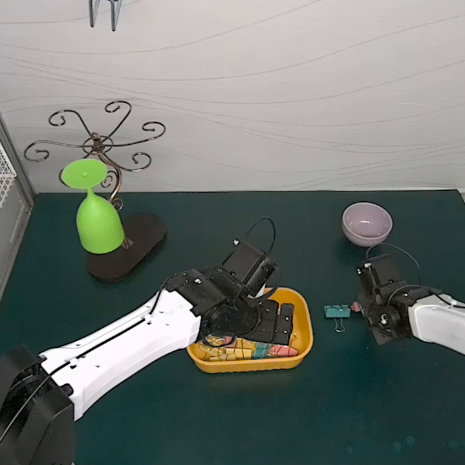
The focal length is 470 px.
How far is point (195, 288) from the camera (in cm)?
59.6
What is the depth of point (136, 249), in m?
1.110
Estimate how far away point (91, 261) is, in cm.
108.5
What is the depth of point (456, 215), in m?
1.218
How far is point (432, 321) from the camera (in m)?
0.647
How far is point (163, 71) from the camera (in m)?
0.999
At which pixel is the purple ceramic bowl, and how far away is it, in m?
(366, 224), 1.147 m
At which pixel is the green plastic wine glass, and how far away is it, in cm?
(101, 229), 87.0 cm
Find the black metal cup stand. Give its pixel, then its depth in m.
(143, 233), 1.139 m
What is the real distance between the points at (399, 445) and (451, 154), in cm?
71.5
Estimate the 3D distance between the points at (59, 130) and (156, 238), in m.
0.336
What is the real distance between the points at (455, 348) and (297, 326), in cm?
40.7
